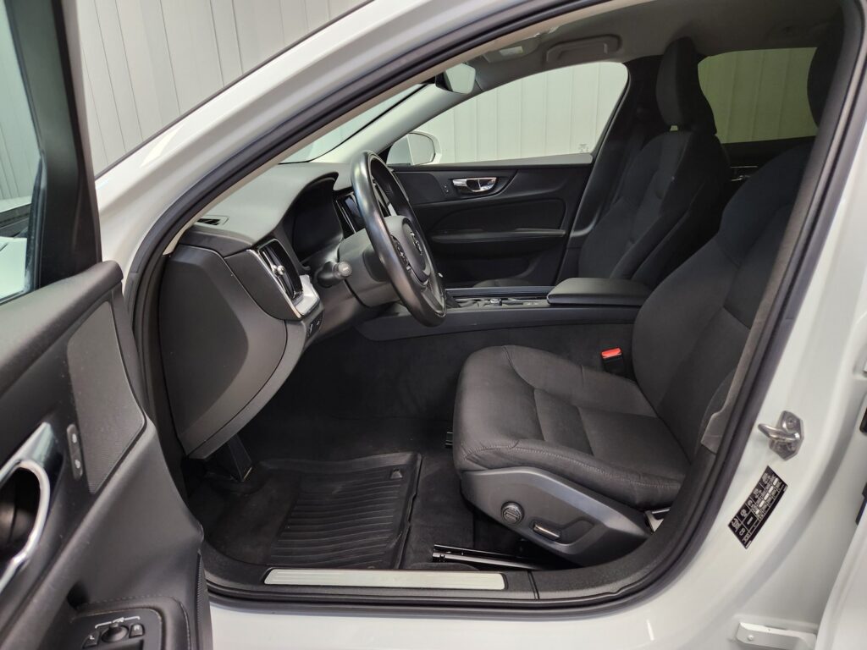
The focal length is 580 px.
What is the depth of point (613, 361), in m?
1.46
